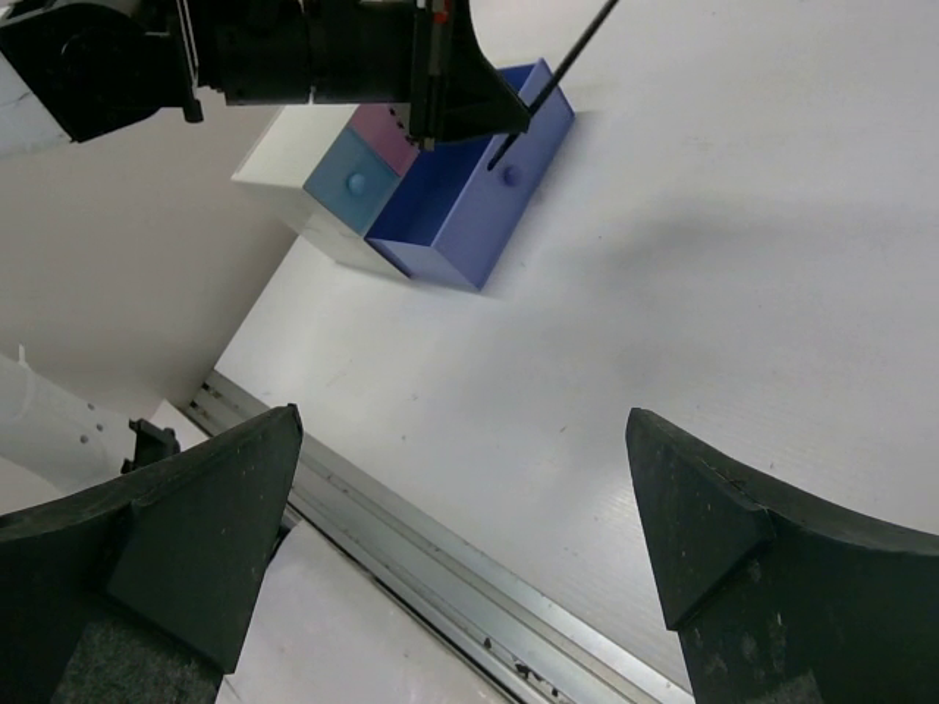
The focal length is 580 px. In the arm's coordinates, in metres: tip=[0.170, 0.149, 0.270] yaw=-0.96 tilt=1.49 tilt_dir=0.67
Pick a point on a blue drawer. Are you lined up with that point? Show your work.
Blue drawer: pixel (349, 182)
Spot straight below the gripper: (726, 595)
Offset right in the image: about -0.226 m
Offset up in the image: about 0.366 m
Image right, in the arm's axes = (cos(yaw), sin(yaw)) = (cos(-0.96), sin(-0.96)) = (0.574, -0.819)
Image up, in the arm's axes = (-sin(yaw), cos(yaw)) = (0.819, 0.574)
Move = offset right * image right + offset up * image up = -0.226 * (0.574, -0.819) + 0.366 * (0.819, 0.574) = (0.170, 0.395) m
Target = tip + move = (0.170, 0.149) + (0.170, 0.395) = (0.340, 0.544) m
Length of the move = sqrt(0.170^2 + 0.395^2) = 0.430 m
Lined up (within 0.02 m)? 0.430 >= 0.02, so no
